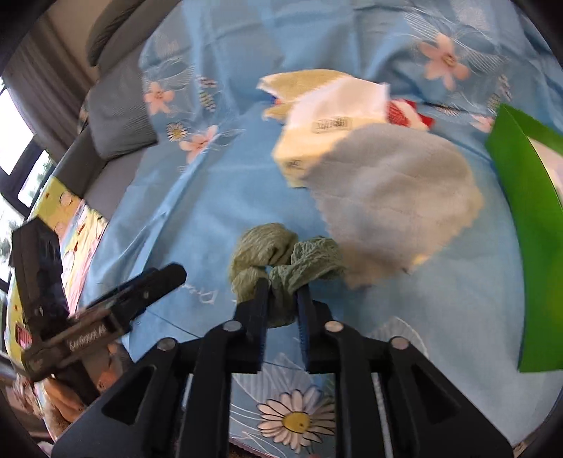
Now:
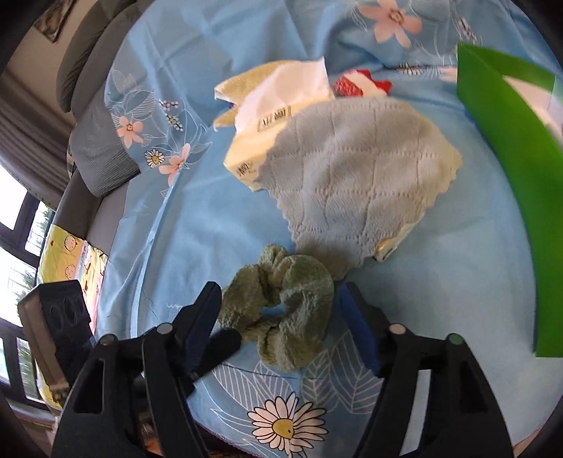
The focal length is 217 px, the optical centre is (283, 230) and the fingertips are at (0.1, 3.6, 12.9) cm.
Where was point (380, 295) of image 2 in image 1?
[401, 303]
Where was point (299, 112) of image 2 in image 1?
[362, 127]
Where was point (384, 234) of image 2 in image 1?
[417, 251]
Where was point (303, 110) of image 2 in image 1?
[365, 126]
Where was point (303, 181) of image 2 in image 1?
[350, 190]
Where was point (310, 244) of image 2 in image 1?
[346, 249]
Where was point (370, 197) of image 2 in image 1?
[410, 218]
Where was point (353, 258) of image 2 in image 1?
[386, 267]
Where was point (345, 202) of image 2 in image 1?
[387, 217]
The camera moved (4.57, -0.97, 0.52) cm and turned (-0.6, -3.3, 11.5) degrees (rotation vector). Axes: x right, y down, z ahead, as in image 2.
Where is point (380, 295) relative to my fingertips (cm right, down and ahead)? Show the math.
Match in image 1: (401, 303)
Lens distortion: too large to triangulate
Depth by eye ≈ 13.2 cm
Right of the camera ≈ 6.6 cm
Down from the camera ≈ 4.4 cm
From the fingertips = (right, down, depth) - fingertips = (6.6, 4.4, 13.2) - (0.1, 3.6, 12.9) = (6.5, 0.8, 0.3) cm
Is that point where the fingertips would close? no
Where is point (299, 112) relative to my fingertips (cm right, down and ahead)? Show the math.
Match in image 1: (362, 127)
Lens distortion: too large to triangulate
Depth by eye ≈ 15.7 cm
Right of the camera ≈ 1.4 cm
Down from the camera ≈ -9.6 cm
From the fingertips = (right, down, depth) - fingertips = (1.4, -9.6, 15.7) - (0.1, 3.6, 12.9) = (1.3, -13.2, 2.8) cm
Is that point where the fingertips would close? no
